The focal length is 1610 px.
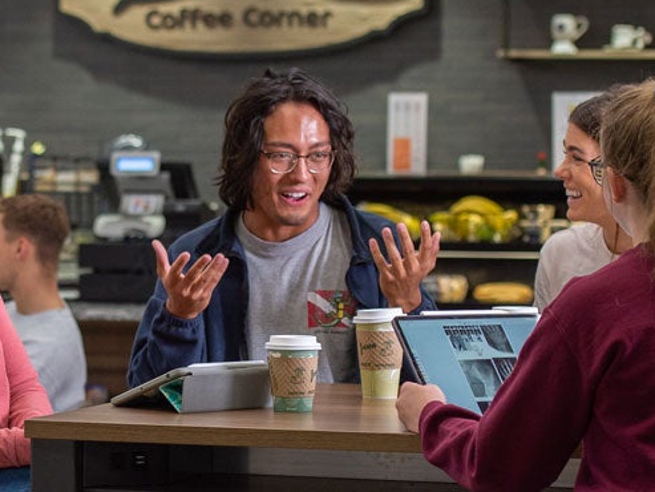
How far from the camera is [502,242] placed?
6.60 metres

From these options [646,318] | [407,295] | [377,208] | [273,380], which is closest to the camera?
[646,318]

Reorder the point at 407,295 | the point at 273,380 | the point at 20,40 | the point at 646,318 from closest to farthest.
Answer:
the point at 646,318 → the point at 273,380 → the point at 407,295 → the point at 20,40

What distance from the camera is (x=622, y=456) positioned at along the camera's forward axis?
80.9 inches

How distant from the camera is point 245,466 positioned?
2.55 metres

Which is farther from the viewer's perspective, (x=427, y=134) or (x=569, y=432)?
(x=427, y=134)

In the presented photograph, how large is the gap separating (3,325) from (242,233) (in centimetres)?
55

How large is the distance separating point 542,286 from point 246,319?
29.5 inches

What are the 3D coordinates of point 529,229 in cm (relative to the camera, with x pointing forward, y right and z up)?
(660, 83, 7)

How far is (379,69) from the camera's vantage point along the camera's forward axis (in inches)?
306

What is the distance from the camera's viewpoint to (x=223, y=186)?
327 cm

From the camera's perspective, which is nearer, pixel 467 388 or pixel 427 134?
pixel 467 388

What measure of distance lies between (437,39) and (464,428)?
568cm

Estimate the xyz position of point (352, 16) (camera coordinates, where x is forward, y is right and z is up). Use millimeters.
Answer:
(7749, 122, 1106)

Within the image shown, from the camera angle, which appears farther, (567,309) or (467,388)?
(467,388)

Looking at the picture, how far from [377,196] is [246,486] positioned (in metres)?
4.58

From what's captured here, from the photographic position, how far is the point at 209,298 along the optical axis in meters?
2.95

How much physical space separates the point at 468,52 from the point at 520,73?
0.27 metres

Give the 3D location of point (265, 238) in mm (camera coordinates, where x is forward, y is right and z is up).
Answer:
(3258, -127, 15)

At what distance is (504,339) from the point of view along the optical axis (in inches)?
104

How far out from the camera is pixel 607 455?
2.07 meters

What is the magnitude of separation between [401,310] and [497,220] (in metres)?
3.65

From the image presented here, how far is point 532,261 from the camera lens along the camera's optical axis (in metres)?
6.63
